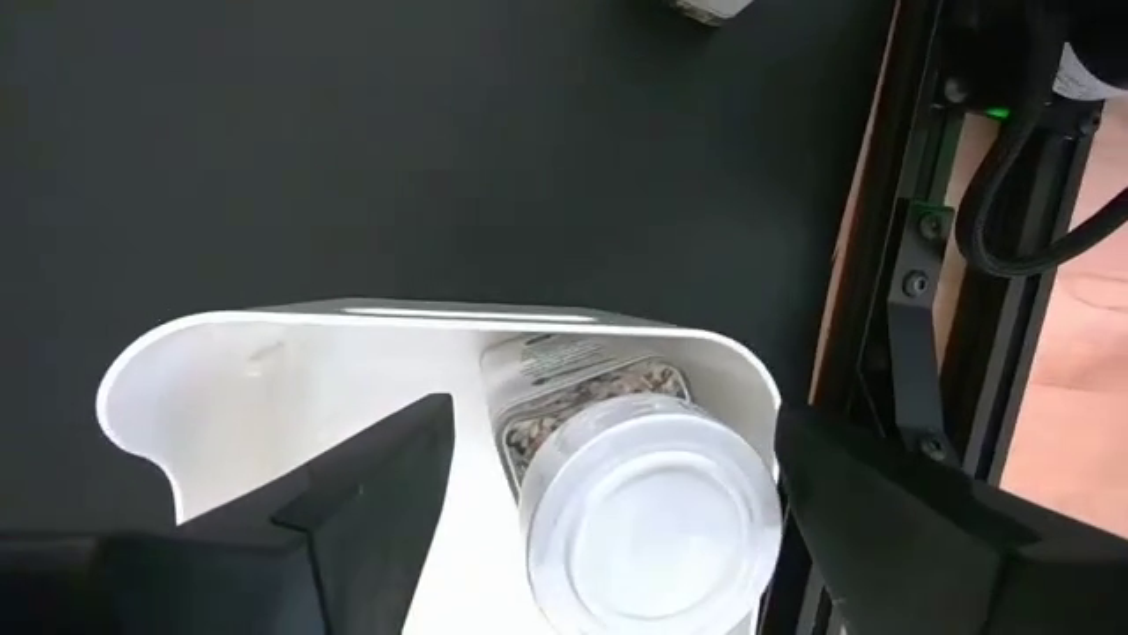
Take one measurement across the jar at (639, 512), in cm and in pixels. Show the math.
Physical size ≈ 4.5 cm
Opposite edges: (520, 512), (779, 512)
Apparent size = 779 − 520 = 259 px
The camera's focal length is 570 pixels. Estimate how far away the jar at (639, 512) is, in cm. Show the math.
Distance = focal length × physical size ÷ apparent size = 570 × 4.5 ÷ 259 = 9.9 cm
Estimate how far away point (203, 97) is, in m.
0.173
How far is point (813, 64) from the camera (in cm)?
20.6
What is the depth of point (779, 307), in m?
0.219
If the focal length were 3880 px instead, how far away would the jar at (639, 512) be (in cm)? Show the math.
Distance = focal length × physical size ÷ apparent size = 3880 × 4.5 ÷ 259 = 67.4 cm
